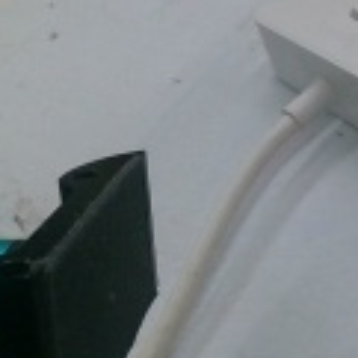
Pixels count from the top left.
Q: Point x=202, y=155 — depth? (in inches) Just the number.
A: 9.8
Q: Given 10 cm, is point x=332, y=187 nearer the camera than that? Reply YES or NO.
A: NO.
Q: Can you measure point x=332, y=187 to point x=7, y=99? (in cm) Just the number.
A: 18.7
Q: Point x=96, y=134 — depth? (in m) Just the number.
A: 0.286
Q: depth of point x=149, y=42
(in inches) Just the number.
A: 12.4
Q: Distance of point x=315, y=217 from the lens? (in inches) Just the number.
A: 8.1
